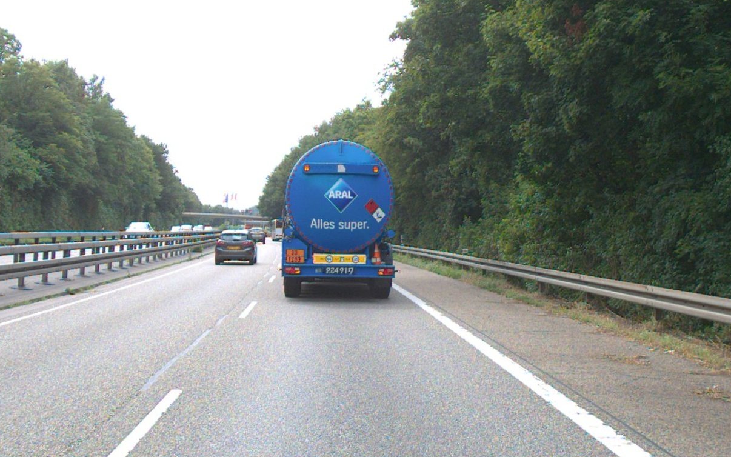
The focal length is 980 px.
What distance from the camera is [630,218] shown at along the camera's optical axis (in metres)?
24.2

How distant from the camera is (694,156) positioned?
2182cm

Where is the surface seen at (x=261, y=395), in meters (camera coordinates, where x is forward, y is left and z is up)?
(9.08, 0.97, -1.48)

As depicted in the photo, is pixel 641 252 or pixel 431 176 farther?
pixel 431 176

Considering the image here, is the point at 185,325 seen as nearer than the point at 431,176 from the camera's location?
Yes

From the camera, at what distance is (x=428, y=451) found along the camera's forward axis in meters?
6.88

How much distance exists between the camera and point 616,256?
25404mm

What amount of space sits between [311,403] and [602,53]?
13.9 metres

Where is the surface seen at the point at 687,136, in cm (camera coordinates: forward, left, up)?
(2206, -724, 197)

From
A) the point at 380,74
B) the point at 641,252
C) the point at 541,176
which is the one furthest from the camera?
the point at 380,74

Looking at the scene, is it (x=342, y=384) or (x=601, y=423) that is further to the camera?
(x=342, y=384)

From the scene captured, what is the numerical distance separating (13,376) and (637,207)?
17682mm

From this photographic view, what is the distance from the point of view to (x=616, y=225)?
83.7 feet

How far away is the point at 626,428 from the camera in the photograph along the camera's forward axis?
25.7 feet

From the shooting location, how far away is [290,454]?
6.72 m

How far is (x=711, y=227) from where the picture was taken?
817 inches

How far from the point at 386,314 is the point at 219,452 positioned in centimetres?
1145

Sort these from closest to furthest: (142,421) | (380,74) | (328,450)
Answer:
(328,450) < (142,421) < (380,74)

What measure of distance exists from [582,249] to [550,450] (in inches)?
844

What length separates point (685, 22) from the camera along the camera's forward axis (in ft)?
66.9

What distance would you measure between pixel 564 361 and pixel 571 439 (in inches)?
181

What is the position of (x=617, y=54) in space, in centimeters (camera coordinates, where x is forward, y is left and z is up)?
(2283, -586, 385)

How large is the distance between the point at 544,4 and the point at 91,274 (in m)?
15.5
